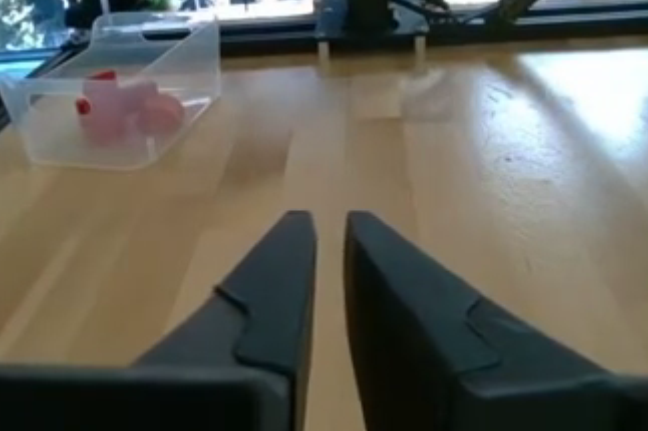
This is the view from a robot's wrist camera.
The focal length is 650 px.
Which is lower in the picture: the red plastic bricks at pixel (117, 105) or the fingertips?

The fingertips

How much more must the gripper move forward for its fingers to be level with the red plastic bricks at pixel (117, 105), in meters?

0.393 metres

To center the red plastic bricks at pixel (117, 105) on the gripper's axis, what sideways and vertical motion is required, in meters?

Left 0.127 metres / down 0.106 metres

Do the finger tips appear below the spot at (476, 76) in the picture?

Yes

